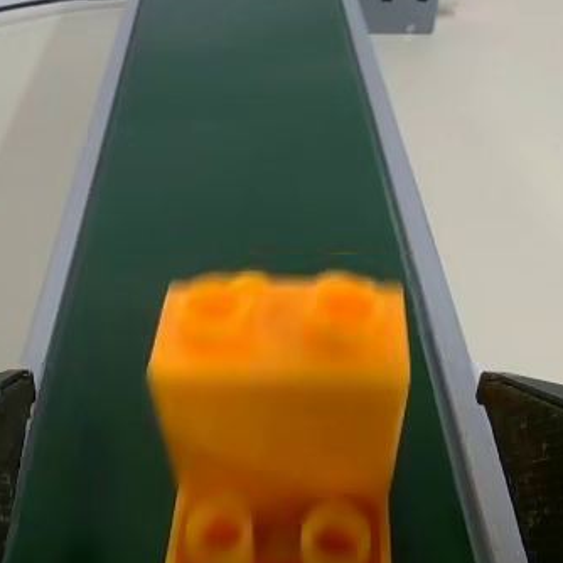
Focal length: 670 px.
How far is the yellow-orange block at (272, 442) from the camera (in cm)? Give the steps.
True size ≈ 3.2 cm
Opposite edges: (164, 435), (396, 452)
Size in the image = √((396 - 164)² + (452 - 435)²) = 233 px
Distance = focal length × true size / size in the image = 670 × 3.2 / 233 = 9.2 cm
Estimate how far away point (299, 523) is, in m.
0.097
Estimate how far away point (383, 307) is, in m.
0.085
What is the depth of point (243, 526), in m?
0.095
